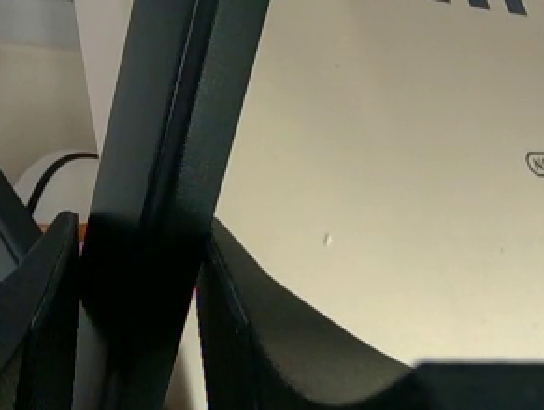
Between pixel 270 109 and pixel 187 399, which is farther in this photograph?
pixel 270 109

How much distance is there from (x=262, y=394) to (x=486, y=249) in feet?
0.630

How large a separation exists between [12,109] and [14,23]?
0.064 m

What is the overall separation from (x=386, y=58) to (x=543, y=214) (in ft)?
0.263

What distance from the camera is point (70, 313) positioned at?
0.372ft

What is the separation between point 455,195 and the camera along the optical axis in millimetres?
254

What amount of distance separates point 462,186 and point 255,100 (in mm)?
84

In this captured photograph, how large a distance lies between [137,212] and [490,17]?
0.231m

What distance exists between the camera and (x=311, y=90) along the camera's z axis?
23.0cm

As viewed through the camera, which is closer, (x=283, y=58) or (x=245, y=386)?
(x=245, y=386)

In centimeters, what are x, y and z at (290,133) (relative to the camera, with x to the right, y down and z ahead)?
(0.5, -2.1, 21.7)

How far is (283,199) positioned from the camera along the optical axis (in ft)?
0.672

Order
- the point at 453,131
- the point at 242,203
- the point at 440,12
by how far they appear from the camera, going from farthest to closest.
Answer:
the point at 440,12
the point at 453,131
the point at 242,203

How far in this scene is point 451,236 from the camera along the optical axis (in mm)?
244

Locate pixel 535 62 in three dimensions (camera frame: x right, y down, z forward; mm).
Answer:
(108, -59, 319)

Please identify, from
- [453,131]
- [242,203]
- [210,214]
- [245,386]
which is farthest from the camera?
[453,131]

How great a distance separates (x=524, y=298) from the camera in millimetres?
256

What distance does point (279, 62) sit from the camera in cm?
22.6

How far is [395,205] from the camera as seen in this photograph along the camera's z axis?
233mm

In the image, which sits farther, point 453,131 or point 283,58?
point 453,131

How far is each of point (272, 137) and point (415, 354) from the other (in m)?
0.073

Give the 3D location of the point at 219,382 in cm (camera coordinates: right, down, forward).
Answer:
(-0.8, 2.5, 10.6)

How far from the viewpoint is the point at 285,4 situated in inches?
9.42
